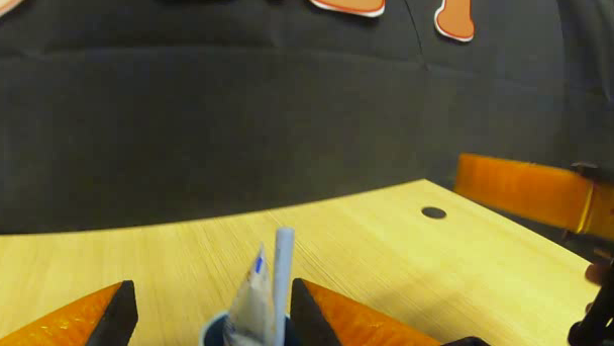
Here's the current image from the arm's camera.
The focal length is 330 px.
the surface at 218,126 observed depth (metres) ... 0.465
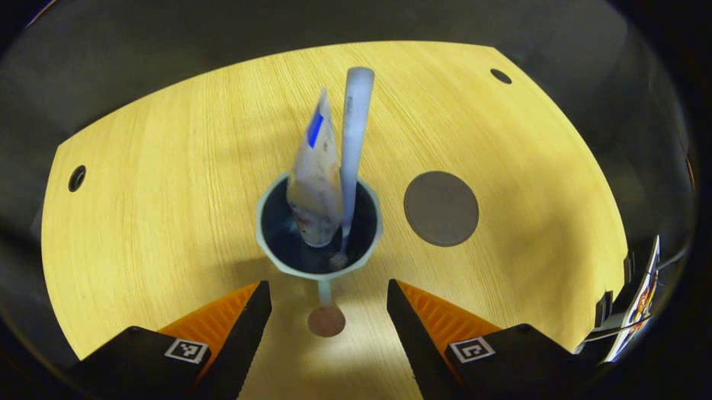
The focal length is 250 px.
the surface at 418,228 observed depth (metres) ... 0.264
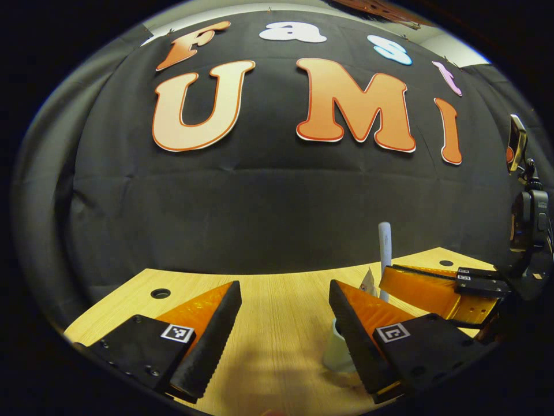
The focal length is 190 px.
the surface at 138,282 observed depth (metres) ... 0.395
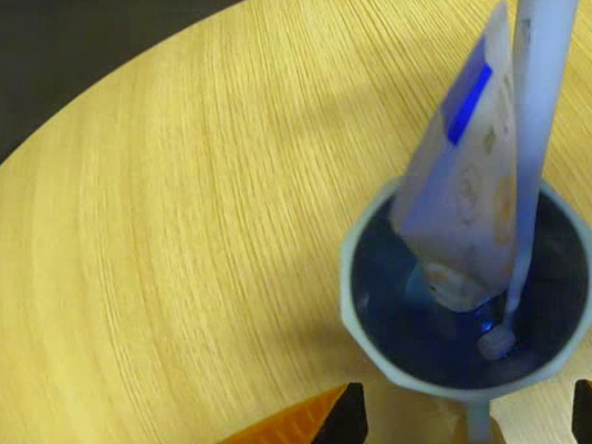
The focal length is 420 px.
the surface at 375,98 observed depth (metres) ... 0.288
